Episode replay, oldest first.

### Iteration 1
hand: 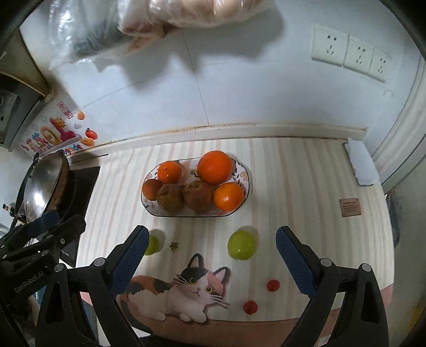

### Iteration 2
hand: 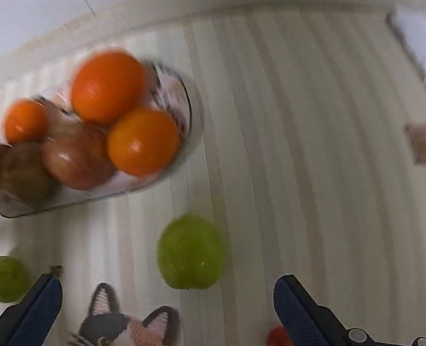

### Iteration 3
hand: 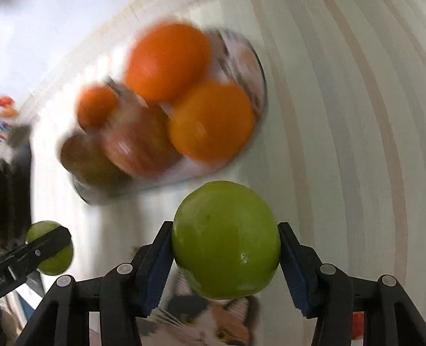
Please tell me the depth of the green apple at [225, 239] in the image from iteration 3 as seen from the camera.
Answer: It's about 8.2 cm away.
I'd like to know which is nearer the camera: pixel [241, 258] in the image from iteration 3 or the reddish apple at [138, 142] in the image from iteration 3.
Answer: Pixel [241, 258] in the image from iteration 3 is nearer.
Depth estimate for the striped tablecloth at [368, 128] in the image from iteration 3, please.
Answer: 14.6 cm from the camera.
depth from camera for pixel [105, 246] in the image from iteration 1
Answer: Depth: 37.9 cm.
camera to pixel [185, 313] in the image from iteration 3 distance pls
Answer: Roughly 19.7 cm.
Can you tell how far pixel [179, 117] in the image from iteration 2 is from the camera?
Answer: Pixel [179, 117] in the image from iteration 2 sits about 26.6 cm away.
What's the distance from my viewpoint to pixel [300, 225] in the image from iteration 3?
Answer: Roughly 16.3 cm.
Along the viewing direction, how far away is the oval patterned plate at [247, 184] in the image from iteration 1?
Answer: Its depth is about 36.8 cm.
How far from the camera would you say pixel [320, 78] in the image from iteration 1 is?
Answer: About 26.7 cm.
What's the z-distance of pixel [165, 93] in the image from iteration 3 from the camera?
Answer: Maybe 16.0 cm.
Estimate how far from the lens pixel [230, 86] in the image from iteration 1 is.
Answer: I'd estimate 33.6 cm.
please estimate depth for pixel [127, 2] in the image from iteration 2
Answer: Close to 30.5 cm.
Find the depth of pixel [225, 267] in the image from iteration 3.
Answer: Close to 8.1 cm.
